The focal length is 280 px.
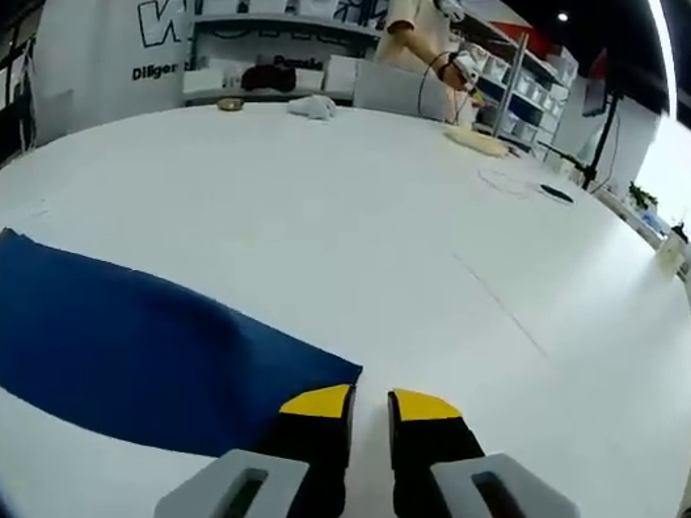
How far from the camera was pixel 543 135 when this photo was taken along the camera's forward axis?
286.3 cm

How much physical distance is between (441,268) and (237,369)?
0.161m

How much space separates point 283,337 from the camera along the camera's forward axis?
133mm

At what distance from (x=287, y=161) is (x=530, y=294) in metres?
0.310

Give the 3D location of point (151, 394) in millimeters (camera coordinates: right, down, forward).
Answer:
(-91, 62, 94)

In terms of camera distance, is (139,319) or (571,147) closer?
(139,319)

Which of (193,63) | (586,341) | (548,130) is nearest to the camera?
(586,341)

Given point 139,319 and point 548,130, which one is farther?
point 548,130

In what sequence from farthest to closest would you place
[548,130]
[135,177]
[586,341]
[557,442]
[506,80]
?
[548,130], [506,80], [135,177], [586,341], [557,442]

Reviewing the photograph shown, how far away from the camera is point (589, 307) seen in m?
0.197

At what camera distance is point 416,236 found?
0.775 feet

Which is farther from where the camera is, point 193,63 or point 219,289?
point 193,63

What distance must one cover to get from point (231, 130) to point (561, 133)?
180.00 inches

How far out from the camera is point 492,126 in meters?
2.461

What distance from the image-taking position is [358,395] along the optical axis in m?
0.118

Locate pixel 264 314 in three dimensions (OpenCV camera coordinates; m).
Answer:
(-0.045, 0.030, 0.146)

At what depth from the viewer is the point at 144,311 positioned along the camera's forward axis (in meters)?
0.128

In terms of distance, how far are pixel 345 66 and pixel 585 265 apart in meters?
2.023

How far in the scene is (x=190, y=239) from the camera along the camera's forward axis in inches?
7.31

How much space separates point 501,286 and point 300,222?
0.569 ft

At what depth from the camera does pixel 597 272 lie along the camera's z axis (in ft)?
0.862

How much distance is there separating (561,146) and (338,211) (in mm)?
4555

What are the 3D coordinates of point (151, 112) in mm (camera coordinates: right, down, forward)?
(-1648, -1236, 1658)
